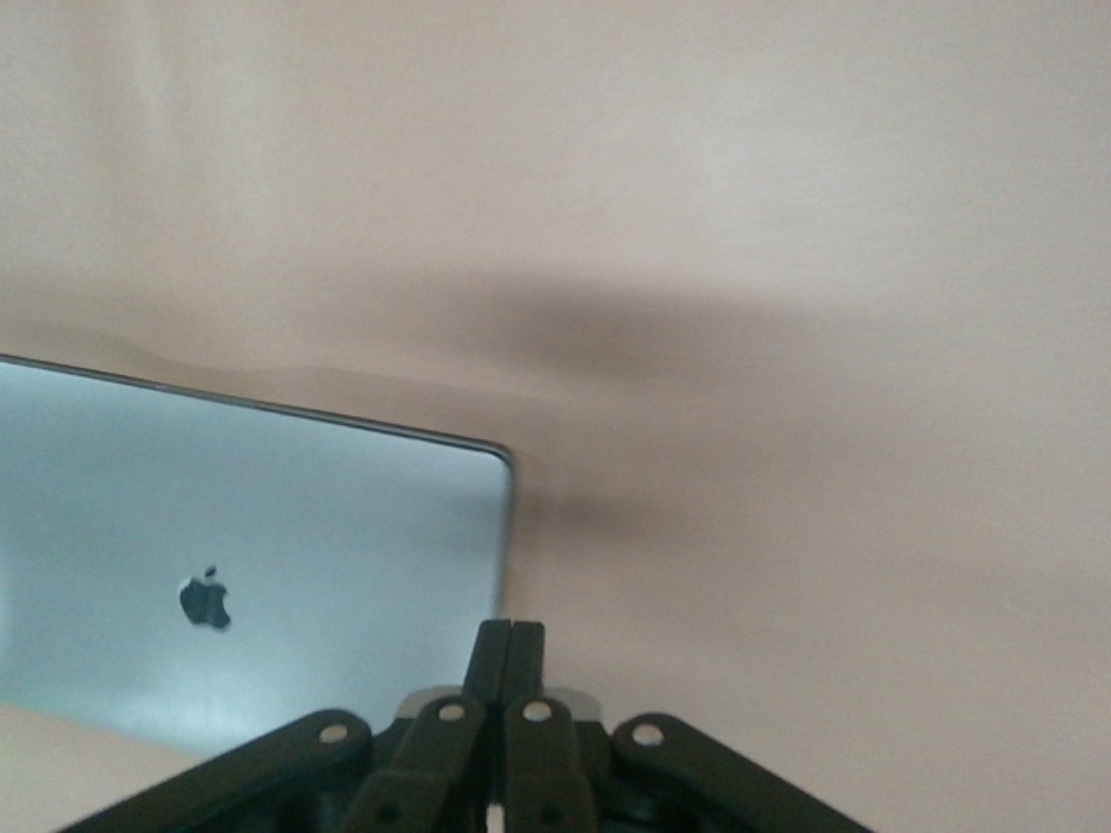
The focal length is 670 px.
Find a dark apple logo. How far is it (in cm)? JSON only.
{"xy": [202, 597], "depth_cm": 34.7}
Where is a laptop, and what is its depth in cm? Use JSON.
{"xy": [226, 568], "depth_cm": 34.0}
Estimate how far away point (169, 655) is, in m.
0.362
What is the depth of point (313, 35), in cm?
27.4
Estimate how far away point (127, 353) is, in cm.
32.7
